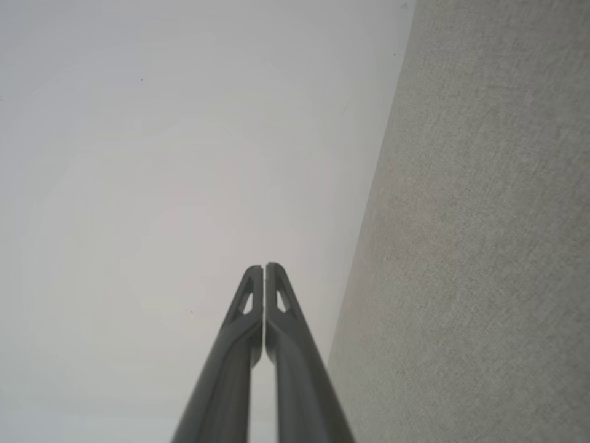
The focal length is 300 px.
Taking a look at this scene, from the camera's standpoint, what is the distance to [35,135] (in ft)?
1.634

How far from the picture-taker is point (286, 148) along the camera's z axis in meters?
0.581

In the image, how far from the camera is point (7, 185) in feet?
1.743

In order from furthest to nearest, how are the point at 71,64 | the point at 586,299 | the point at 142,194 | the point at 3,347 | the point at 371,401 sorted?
the point at 3,347 > the point at 142,194 > the point at 71,64 > the point at 371,401 > the point at 586,299

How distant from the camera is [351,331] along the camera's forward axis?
467 millimetres

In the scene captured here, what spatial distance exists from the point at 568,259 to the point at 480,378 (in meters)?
0.094

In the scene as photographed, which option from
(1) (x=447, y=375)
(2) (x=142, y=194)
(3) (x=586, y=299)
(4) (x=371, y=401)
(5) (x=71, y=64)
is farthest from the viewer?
(2) (x=142, y=194)

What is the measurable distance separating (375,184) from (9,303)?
881 mm

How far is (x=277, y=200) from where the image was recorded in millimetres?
629

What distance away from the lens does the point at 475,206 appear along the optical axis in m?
0.213

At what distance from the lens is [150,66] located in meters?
0.482

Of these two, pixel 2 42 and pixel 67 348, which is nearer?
pixel 2 42

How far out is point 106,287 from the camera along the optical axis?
26.25 inches

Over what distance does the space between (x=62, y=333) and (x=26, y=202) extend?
1.235 ft

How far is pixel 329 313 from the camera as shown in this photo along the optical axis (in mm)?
785

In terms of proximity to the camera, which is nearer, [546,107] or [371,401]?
[546,107]

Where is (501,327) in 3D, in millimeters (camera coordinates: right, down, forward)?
(118, 61, 187)

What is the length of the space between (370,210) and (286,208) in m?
0.241

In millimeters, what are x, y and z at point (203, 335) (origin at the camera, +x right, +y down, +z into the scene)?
(-238, 299, 772)

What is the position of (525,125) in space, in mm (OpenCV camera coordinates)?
(125, -53, 178)

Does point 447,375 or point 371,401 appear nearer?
point 447,375

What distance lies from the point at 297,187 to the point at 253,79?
0.217 metres

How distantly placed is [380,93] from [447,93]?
314 mm
